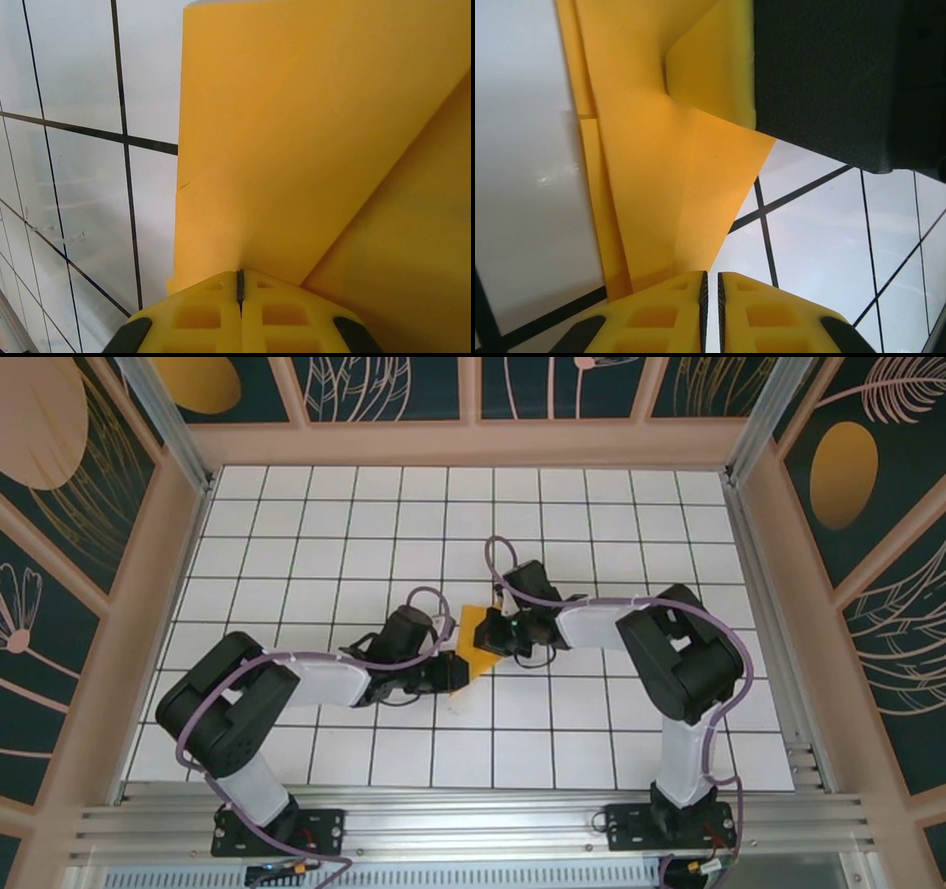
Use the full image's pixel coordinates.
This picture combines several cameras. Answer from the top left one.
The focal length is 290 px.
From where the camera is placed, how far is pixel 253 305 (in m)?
0.068

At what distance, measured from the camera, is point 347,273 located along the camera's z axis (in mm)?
71

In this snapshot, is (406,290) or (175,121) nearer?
(406,290)

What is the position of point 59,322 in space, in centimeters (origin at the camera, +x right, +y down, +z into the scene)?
(-16.6, 13.5, 27.1)

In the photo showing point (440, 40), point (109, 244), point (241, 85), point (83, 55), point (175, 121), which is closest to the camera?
point (440, 40)

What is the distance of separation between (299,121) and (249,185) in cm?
2.3

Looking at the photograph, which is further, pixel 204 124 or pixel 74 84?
pixel 74 84

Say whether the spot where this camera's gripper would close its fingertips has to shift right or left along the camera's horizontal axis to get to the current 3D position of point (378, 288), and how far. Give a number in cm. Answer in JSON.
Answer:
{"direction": "right", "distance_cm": 3.2}

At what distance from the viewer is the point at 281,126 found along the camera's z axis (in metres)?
0.071

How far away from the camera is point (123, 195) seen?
0.137 meters

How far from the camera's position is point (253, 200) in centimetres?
8.3

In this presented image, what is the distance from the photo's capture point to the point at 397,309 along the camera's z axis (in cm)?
6.6

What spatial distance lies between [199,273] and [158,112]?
0.198 feet

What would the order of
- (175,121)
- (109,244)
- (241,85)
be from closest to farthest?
(241,85) < (175,121) < (109,244)

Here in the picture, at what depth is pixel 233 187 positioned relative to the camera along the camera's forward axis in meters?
0.086

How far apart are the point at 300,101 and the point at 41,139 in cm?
19.6

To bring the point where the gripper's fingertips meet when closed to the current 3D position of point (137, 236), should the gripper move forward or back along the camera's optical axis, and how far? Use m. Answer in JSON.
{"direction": "forward", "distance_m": 0.043}

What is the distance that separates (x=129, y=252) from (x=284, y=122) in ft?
0.361

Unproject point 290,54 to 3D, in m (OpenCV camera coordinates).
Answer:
(0.013, -0.029, 0.066)

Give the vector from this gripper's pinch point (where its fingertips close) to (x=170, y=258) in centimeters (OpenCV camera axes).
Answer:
(-2.9, -0.1, 2.8)

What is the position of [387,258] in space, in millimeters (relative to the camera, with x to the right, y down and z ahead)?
(34, 18, 65)

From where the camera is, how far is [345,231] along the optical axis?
0.225 ft

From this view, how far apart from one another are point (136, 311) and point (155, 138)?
3.92 inches

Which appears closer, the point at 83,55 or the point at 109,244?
the point at 83,55

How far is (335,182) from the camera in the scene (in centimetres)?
6.6

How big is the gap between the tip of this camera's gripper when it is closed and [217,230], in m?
0.020
